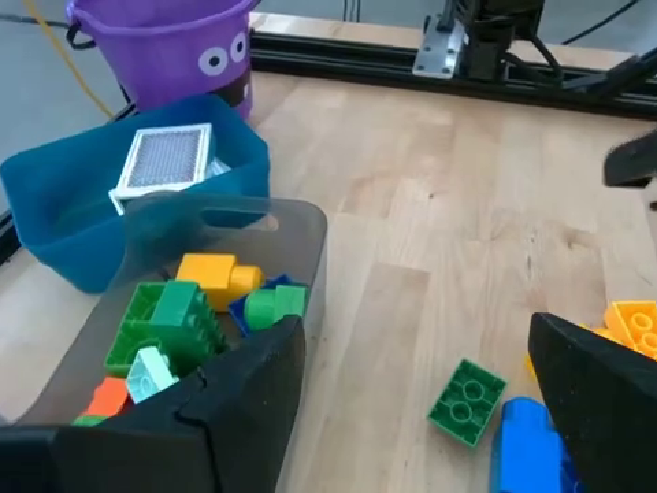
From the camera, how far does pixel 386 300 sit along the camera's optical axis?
1.124ft

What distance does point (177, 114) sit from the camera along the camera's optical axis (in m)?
0.428

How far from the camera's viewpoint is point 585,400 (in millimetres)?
78

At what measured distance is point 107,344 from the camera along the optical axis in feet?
0.980

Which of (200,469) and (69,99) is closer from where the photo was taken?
(200,469)

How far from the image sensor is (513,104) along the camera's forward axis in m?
0.514

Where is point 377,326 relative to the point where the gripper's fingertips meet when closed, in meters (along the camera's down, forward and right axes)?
(0.039, 0.220, 0.015)

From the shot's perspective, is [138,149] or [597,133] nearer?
[138,149]

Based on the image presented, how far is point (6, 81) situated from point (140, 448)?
3155 mm

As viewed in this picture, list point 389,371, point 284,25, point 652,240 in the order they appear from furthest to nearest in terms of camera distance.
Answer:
point 284,25 > point 652,240 > point 389,371

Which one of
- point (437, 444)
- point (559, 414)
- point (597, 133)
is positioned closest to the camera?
point (559, 414)

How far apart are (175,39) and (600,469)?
426 millimetres

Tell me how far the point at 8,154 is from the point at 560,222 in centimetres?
236.3

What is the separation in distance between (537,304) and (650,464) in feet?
0.950

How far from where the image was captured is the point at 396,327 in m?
0.326

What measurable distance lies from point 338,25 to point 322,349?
1.754 feet

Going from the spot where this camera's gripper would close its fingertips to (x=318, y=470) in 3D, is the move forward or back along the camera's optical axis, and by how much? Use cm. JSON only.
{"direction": "forward", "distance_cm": 15.7}

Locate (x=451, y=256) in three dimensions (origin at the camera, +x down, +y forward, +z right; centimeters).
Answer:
(0.9, 36.6, 10.4)

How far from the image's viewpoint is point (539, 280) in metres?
0.343

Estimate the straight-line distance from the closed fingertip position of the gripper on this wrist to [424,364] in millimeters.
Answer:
210

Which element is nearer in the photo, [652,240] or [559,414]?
[559,414]

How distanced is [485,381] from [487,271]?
109mm

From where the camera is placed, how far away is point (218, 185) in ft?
1.141

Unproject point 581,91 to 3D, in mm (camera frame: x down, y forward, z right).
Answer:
(-181, 485, 293)

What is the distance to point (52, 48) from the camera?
2.817 meters

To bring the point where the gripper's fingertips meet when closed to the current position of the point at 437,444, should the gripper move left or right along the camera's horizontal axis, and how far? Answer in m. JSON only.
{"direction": "right", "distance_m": 0.046}

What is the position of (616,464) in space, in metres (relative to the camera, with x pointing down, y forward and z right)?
(0.037, 0.069, 0.049)
